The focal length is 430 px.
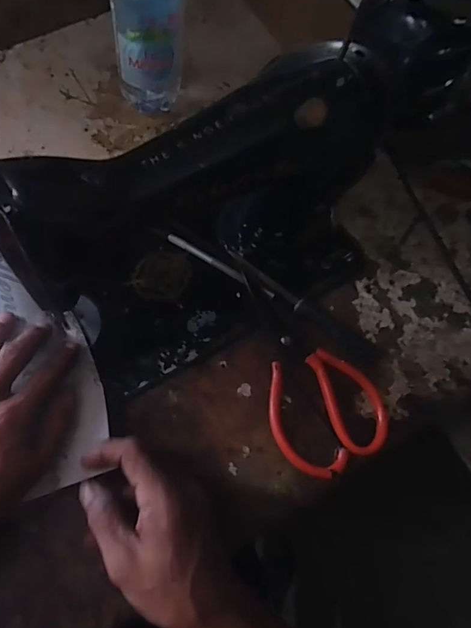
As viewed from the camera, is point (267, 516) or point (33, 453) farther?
point (267, 516)

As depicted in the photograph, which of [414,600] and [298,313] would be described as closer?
[298,313]

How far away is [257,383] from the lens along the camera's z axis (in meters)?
0.388

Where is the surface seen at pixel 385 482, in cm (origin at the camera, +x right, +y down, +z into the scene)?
(38.3, 44.0, 113.2)

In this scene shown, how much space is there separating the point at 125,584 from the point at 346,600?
3.284 ft

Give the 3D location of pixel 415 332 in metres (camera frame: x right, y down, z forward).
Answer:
(0.170, 0.019, 0.430)

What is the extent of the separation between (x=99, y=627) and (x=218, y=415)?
0.597ft

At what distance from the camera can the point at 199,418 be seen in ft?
1.204

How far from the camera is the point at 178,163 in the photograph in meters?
0.259

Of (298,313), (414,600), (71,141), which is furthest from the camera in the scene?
(414,600)

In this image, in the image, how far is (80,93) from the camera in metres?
0.475

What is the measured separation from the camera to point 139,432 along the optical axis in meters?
0.349

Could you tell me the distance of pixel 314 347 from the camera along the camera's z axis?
0.398m

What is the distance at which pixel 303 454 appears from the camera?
37.1 centimetres

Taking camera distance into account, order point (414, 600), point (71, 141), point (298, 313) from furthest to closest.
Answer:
point (414, 600)
point (71, 141)
point (298, 313)

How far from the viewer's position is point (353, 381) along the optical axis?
1.301 ft

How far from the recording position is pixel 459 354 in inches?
16.92

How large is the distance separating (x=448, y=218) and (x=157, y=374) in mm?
346

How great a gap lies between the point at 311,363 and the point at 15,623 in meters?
0.311

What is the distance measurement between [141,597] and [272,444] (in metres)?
0.161

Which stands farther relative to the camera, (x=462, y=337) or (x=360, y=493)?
(x=360, y=493)

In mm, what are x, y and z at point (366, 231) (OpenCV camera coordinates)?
(132, -83, 462)

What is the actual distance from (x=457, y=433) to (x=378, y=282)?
216mm
